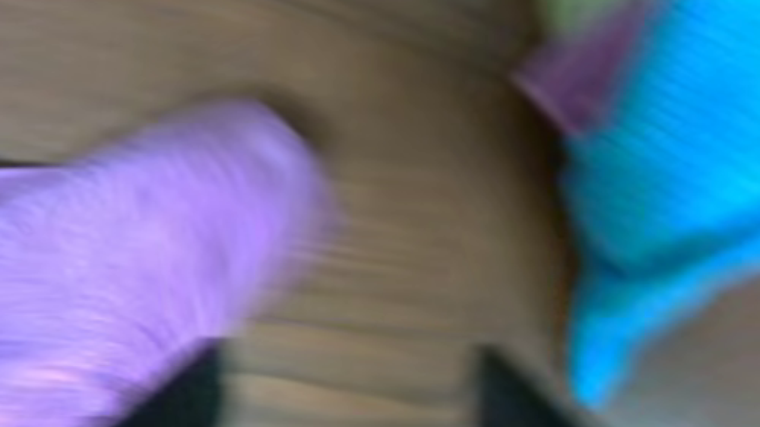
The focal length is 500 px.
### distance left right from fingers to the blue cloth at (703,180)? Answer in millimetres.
right by 152 mm

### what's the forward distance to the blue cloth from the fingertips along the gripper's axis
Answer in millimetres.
124 mm

